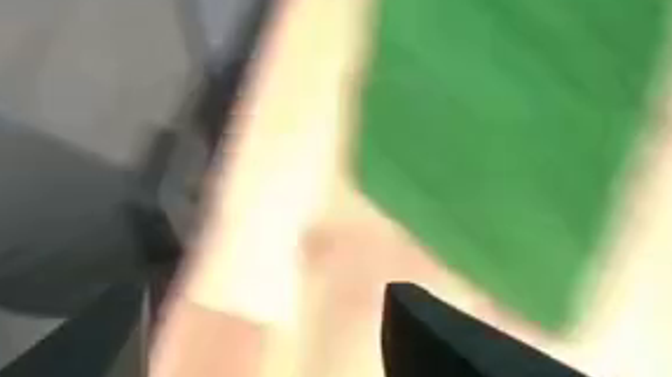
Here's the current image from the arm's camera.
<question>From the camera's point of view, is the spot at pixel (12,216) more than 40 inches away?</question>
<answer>no</answer>
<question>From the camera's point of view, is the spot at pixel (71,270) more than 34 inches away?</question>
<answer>no</answer>
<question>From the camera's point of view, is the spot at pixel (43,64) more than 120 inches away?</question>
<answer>no</answer>
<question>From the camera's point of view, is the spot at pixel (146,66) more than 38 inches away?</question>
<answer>yes</answer>
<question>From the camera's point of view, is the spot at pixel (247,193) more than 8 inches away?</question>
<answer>yes</answer>
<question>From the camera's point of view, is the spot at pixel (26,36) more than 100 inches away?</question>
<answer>no</answer>
